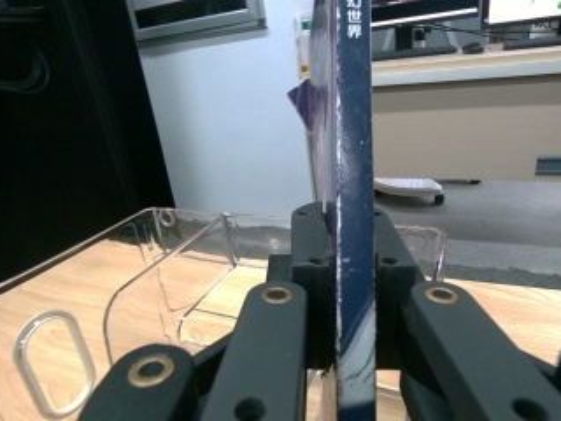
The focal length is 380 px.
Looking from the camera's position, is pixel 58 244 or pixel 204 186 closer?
pixel 58 244

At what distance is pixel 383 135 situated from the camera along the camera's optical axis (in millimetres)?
1426

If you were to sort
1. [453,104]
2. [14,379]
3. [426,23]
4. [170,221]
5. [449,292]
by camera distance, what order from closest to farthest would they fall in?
[449,292] < [14,379] < [170,221] < [453,104] < [426,23]

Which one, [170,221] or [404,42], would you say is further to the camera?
[404,42]

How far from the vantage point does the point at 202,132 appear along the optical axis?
1.736 meters

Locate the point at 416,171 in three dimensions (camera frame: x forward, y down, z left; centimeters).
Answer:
(143.7, -15.2, -52.4)

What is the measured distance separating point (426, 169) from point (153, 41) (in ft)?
4.083

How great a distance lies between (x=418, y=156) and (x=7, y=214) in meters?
1.476

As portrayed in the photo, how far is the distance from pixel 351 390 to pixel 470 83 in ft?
4.537

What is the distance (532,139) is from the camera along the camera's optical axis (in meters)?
1.215

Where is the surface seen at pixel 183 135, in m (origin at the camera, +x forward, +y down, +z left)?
(1.786, -0.344, 0.445)

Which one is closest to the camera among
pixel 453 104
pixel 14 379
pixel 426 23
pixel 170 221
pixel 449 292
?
pixel 449 292

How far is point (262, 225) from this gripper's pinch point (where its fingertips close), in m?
0.186

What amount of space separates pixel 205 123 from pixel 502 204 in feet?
4.812

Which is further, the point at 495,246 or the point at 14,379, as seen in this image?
the point at 495,246

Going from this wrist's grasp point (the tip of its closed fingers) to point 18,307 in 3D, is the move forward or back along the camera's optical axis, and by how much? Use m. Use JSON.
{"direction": "forward", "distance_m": 0.131}

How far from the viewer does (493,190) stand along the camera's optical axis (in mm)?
1947

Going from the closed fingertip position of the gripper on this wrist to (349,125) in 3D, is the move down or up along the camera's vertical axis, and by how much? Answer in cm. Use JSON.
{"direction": "up", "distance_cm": 2.2}

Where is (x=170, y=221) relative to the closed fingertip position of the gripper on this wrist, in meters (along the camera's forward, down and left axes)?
(0.211, 0.003, 0.106)

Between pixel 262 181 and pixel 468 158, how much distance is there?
86.2 cm

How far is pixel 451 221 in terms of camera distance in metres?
1.738

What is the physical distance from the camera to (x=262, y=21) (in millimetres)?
1432

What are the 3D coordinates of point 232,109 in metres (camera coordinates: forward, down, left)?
(1.633, -0.428, 0.201)

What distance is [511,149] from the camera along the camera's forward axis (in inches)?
49.54

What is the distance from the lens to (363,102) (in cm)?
7.1

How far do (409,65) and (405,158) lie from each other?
335mm

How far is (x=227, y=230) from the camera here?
0.299 meters
